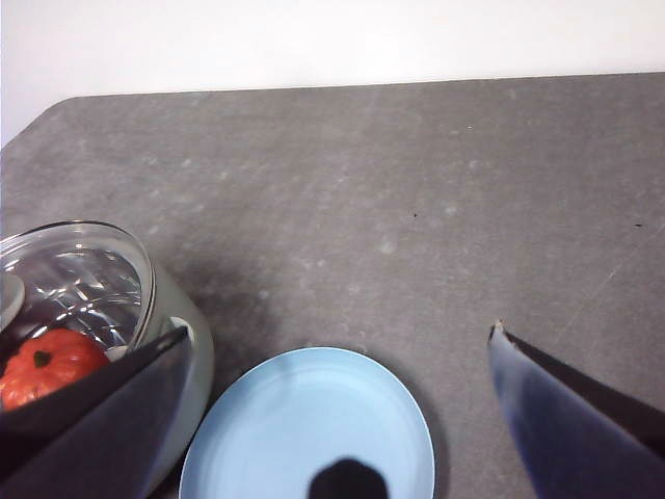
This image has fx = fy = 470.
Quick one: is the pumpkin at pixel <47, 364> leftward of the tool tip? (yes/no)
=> Yes.
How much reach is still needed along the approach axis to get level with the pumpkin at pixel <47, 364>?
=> Approximately 19 cm.
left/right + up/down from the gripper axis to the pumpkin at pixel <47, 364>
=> Left: 23 cm, down: 15 cm.
